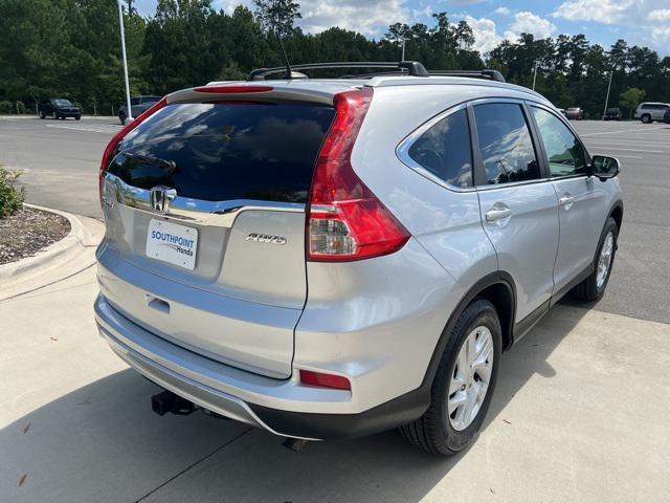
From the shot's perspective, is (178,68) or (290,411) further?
(178,68)

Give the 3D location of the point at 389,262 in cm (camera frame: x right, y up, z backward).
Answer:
(21, -4, -207)

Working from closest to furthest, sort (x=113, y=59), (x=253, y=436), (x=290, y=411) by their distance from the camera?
1. (x=290, y=411)
2. (x=253, y=436)
3. (x=113, y=59)

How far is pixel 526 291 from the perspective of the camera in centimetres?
309

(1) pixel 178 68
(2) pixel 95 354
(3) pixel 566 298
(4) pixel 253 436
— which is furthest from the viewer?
(1) pixel 178 68

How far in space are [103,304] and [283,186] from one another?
1.43 meters

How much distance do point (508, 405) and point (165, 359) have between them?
6.47ft

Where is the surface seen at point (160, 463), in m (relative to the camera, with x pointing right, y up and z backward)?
(-0.85, -1.03, -2.67)

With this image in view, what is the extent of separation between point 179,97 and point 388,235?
138 cm

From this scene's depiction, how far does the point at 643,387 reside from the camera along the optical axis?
3395 millimetres

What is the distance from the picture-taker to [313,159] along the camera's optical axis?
2.05 meters

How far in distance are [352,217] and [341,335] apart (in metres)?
0.43

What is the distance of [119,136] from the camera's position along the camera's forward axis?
2.97 metres

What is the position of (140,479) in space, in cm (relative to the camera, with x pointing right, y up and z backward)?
(-90, -106, -255)

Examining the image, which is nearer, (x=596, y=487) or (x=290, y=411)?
(x=290, y=411)

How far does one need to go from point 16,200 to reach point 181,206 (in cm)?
553

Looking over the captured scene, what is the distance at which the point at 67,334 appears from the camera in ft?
13.1

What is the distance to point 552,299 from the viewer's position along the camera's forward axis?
359cm

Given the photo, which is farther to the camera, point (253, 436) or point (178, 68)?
point (178, 68)

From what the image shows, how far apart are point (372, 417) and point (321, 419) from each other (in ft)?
0.68

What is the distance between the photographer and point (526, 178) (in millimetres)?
3152

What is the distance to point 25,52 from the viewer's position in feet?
163

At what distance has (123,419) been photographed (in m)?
3.02
